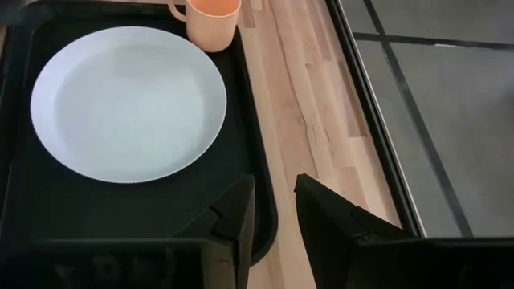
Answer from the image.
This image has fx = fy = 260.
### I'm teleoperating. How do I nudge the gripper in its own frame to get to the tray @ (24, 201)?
Left: 296 mm, then down: 124 mm, then forward: 178 mm.

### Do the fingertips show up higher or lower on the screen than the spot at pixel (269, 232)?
Higher.

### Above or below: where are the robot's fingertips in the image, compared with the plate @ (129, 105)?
Below.

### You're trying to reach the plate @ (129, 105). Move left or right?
Left.

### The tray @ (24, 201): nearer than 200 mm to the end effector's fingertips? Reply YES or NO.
NO.

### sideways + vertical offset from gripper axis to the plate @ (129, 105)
Left: 200 mm, then down: 28 mm.

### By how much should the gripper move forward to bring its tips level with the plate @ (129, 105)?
291 mm.

